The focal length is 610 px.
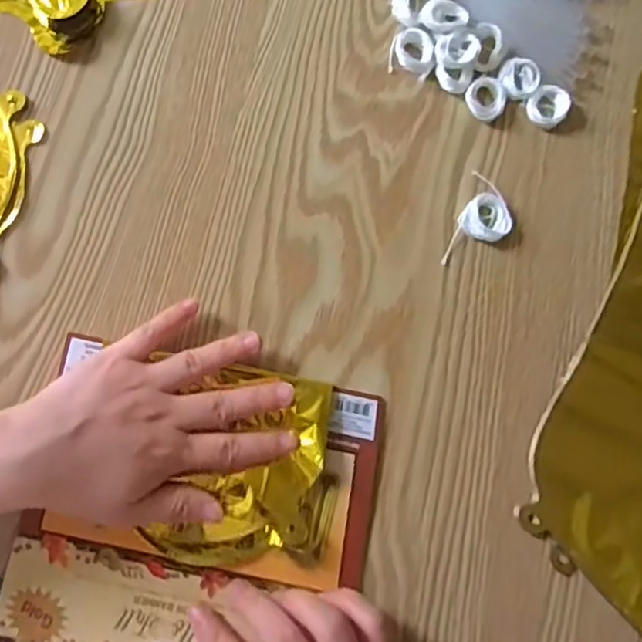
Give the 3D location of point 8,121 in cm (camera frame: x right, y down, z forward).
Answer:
(-20.3, -12.8, 35.1)

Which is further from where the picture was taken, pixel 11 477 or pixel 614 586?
pixel 614 586

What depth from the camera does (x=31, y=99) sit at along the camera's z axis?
1.173 ft

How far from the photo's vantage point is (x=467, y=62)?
1.344 ft

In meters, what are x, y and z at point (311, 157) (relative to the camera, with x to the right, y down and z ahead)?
(-0.007, -0.108, 0.397)

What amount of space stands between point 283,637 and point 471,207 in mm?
265

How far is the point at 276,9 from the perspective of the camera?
15.55 inches

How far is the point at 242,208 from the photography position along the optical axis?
0.385 meters

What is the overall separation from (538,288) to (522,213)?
1.90 inches

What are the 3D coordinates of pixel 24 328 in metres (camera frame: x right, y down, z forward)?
(-0.182, 0.006, 0.354)

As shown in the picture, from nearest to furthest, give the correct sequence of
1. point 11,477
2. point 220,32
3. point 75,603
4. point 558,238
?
point 11,477 < point 75,603 < point 220,32 < point 558,238

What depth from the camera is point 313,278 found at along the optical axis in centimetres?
39.3

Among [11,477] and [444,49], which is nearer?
[11,477]

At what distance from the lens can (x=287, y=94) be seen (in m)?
0.394

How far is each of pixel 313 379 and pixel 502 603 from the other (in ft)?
0.517

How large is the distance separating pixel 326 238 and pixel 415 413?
0.116 meters

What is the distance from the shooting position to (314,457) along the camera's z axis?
380 mm

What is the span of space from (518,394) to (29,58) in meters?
0.379

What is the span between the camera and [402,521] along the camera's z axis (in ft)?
1.314

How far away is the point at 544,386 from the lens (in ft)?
1.386

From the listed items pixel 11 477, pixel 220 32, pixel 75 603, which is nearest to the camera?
pixel 11 477

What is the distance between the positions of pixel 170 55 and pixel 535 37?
0.247 m
